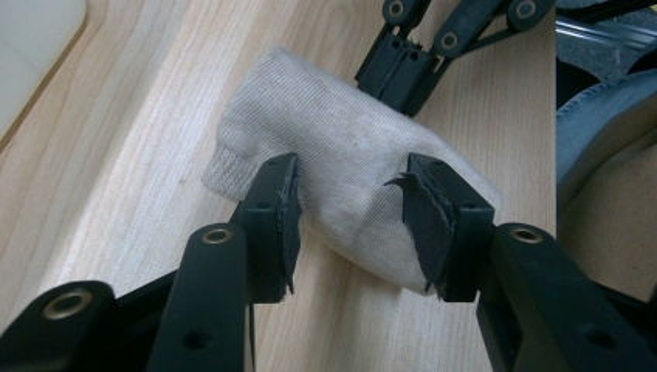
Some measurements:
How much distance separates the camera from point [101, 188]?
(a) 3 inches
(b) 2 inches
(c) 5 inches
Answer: c
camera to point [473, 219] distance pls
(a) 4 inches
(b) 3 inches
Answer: b
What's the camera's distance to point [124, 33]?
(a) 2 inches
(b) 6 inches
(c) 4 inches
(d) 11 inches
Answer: b
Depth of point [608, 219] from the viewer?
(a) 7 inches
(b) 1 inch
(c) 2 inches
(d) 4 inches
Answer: a
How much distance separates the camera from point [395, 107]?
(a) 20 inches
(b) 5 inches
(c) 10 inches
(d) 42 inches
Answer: b
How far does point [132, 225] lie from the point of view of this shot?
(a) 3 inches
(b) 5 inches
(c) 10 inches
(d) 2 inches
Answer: b
